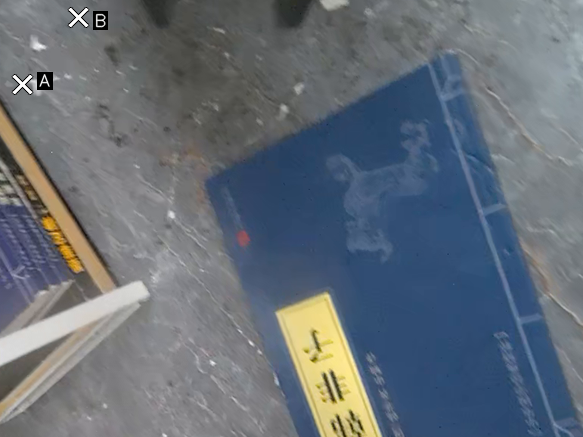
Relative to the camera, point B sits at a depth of 32 cm.
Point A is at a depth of 34 cm.
